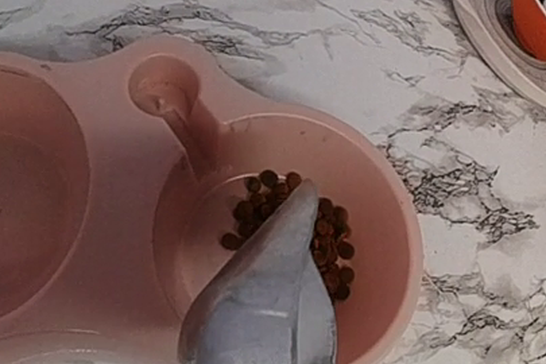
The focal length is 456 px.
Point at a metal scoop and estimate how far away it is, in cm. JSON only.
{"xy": [259, 349], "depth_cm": 9.7}
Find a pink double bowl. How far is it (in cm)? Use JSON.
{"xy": [118, 302], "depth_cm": 16.8}
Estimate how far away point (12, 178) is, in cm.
20.5
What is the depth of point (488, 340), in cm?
28.5
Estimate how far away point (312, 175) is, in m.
0.246
